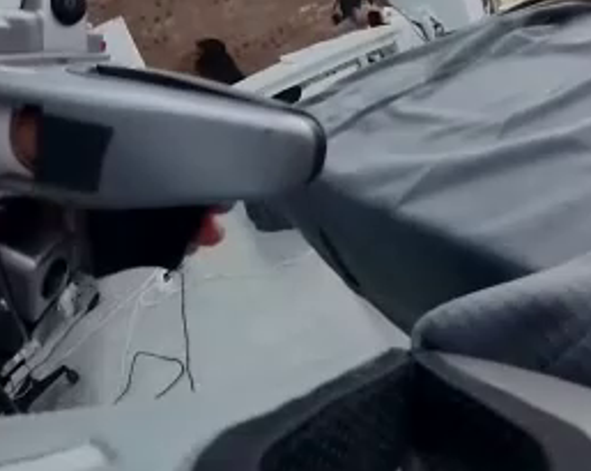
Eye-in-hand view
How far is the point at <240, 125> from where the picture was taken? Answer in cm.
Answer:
About 9.4 cm
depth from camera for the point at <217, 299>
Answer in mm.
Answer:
About 1718 mm
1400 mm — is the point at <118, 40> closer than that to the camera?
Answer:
No
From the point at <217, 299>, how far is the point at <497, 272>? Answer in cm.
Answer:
About 167.4 cm
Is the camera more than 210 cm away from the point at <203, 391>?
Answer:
No
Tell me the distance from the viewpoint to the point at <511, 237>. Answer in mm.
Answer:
About 130 mm
